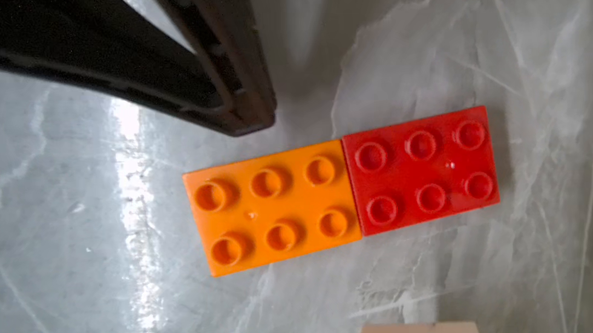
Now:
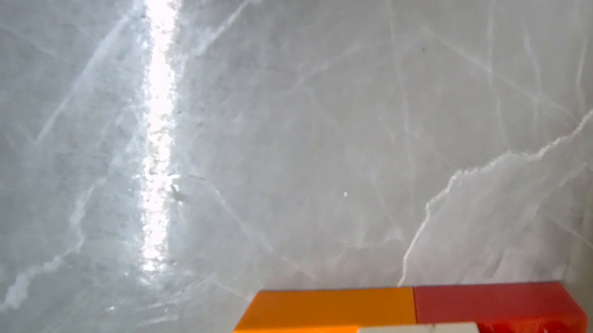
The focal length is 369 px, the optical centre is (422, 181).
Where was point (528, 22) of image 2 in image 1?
out of view
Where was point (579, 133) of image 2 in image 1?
out of view
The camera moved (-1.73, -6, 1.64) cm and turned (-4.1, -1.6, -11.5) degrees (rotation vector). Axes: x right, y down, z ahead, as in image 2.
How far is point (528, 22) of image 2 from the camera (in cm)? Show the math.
In image 1: out of view, so can't triangulate
Depth ≈ 10.2 cm
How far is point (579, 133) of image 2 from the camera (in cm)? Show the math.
In image 1: out of view, so can't triangulate
Depth ≈ 11.1 cm
